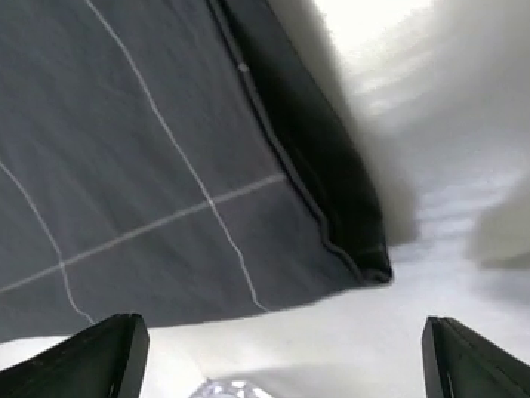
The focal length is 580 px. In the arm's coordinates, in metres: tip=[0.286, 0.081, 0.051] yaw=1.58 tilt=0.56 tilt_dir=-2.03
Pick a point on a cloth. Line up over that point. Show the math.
Cloth: at (40, 126)
Spot straight below the gripper: (325, 280)
Gap right in the picture ≈ -0.116 m
Gap up in the picture ≈ 0.021 m
Picture right, in the arm's axes = (cos(yaw), sin(yaw)) = (cos(1.58), sin(1.58)) = (-0.009, 1.000)
Picture up, in the arm's axes = (-sin(yaw), cos(yaw)) = (-1.000, -0.009)
Move = gap right · picture right + gap up · picture up = -0.116 · (-0.009, 1.000) + 0.021 · (-1.000, -0.009) = (-0.020, -0.116) m
Target = tip + move = (0.286, 0.081) + (-0.020, -0.116) = (0.266, -0.035) m
Distance to move = √((-0.020)² + (-0.116)²) = 0.118 m
Lined up already (within 0.02 m)? 0.118 ≥ 0.02, so no
